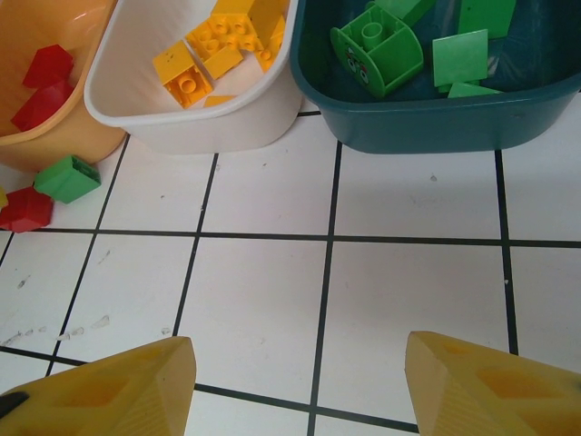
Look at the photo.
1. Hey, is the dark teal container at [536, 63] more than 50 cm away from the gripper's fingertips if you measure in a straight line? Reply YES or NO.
NO.
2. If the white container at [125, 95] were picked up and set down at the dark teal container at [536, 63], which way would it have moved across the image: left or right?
Right.
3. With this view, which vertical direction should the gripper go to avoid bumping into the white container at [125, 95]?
Down.
